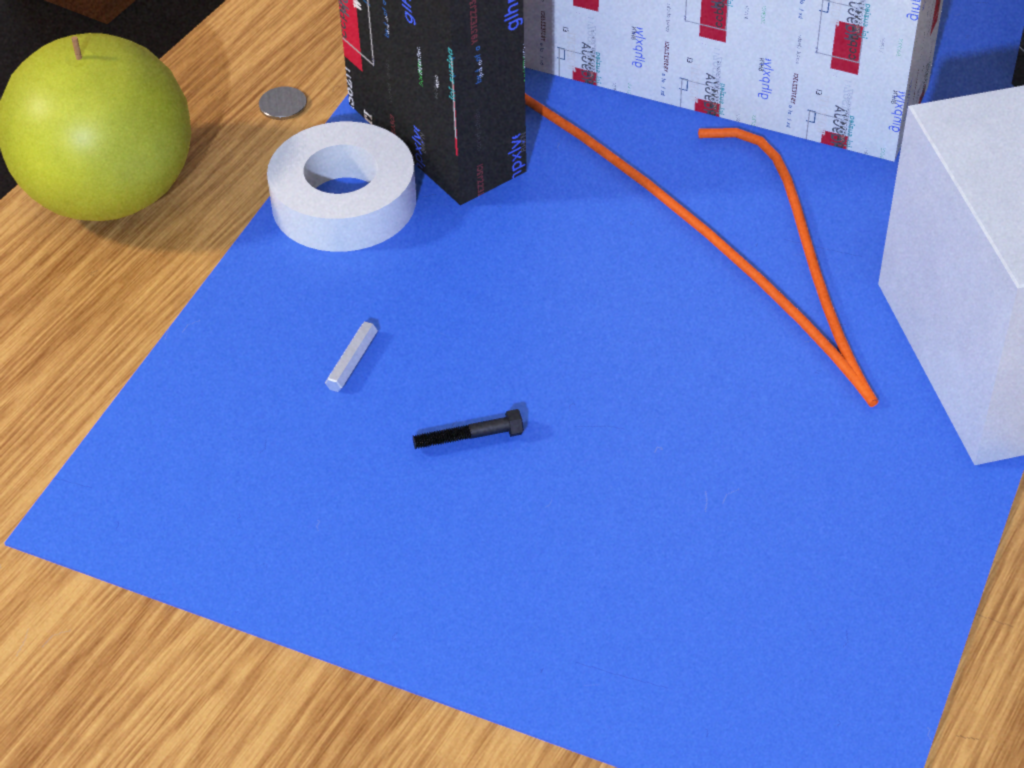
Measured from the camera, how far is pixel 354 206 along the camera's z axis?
817mm

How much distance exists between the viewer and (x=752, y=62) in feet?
2.79

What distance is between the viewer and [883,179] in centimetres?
85.1

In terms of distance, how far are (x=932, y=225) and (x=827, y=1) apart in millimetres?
130

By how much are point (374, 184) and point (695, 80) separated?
157mm

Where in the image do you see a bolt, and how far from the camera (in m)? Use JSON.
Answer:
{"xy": [473, 430], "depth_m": 0.747}

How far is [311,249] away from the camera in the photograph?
2.715 feet

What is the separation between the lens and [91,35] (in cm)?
81.9

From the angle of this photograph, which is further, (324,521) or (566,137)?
(566,137)

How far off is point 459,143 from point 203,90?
15.3 cm

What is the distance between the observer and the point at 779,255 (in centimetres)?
81.9

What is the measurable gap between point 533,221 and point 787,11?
140 mm

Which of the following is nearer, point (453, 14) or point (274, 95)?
point (453, 14)

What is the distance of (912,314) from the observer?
77.3 cm

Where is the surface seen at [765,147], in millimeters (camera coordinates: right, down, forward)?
(113, -105, 861)

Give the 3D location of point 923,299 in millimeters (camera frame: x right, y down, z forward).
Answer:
(161, -33, 758)

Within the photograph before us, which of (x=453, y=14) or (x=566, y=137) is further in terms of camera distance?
(x=566, y=137)

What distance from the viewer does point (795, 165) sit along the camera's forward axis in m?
0.86
